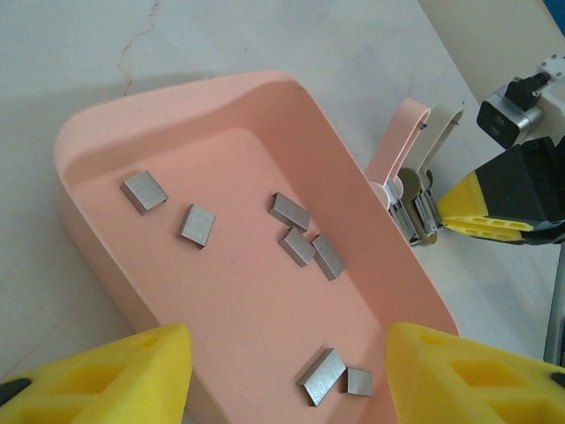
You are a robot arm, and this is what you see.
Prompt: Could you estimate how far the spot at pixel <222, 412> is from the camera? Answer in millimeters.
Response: Roughly 103 millimeters.

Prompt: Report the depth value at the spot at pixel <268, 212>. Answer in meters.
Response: About 0.192 meters from the camera.

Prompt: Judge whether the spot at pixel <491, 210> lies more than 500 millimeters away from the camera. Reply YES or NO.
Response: NO

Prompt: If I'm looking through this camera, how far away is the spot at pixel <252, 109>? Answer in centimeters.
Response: Close to 19.0 centimeters.

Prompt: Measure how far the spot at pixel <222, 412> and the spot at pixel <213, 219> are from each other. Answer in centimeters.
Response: My estimate is 8.4 centimeters.

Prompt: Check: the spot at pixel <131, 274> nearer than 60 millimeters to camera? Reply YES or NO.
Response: NO

